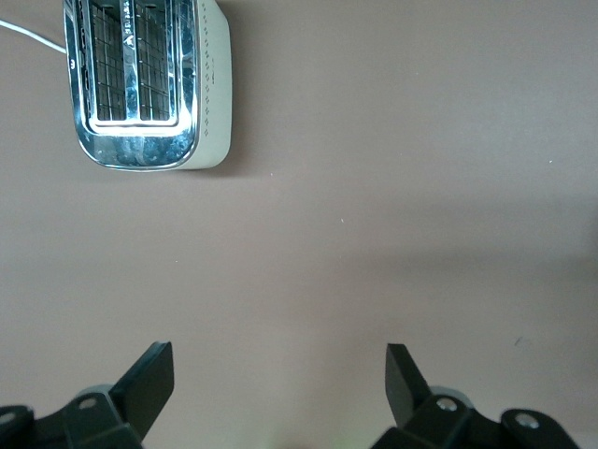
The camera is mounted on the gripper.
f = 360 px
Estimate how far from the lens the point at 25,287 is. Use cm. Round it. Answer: 66
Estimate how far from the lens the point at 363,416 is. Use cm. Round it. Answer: 66
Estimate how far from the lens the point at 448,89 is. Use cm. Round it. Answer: 56
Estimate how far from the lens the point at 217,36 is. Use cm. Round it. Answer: 47
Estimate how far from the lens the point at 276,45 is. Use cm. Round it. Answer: 57
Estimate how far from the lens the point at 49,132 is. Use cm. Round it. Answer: 61
